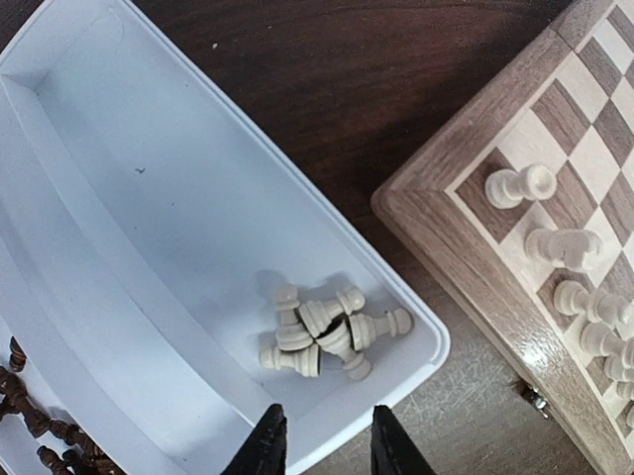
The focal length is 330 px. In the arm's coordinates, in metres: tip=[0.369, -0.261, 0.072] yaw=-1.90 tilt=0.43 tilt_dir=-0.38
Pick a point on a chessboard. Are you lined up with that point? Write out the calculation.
Chessboard: at (558, 109)
Going straight down, the gripper lands at: (326, 359)
Error right in the picture ≈ 0.113 m
Error up in the picture ≈ 0.121 m
Picture right, in the arm's axes = (cos(yaw), sin(yaw)) = (cos(-1.90), sin(-1.90)) = (-0.323, -0.946)
Picture up, in the arm's axes = (-sin(yaw), cos(yaw)) = (0.946, -0.323)
Move = error right × picture right + error up × picture up = 0.113 × (-0.323, -0.946) + 0.121 × (0.946, -0.323) = (0.078, -0.146) m
Target = tip + move = (0.369, -0.261) + (0.078, -0.146) = (0.447, -0.407) m
Length of the move = √(0.078² + (-0.146)²) = 0.166 m
Lined up (within 0.02 m)? 0.166 ≥ 0.02, so no
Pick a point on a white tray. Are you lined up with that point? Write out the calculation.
White tray: at (157, 218)
Going straight down, the gripper lands at: (326, 359)
Error right in the picture ≈ -0.083 m
Error up in the picture ≈ 0.068 m
Picture right, in the arm's axes = (cos(yaw), sin(yaw)) = (cos(-1.90), sin(-1.90)) = (-0.323, -0.946)
Picture up, in the arm's axes = (-sin(yaw), cos(yaw)) = (0.946, -0.323)
Move = error right × picture right + error up × picture up = -0.083 × (-0.323, -0.946) + 0.068 × (0.946, -0.323) = (0.091, 0.057) m
Target = tip + move = (0.369, -0.261) + (0.091, 0.057) = (0.460, -0.204) m
Length of the move = √(0.091² + 0.057²) = 0.107 m
Lined up (within 0.02 m)? 0.107 ≥ 0.02, so no
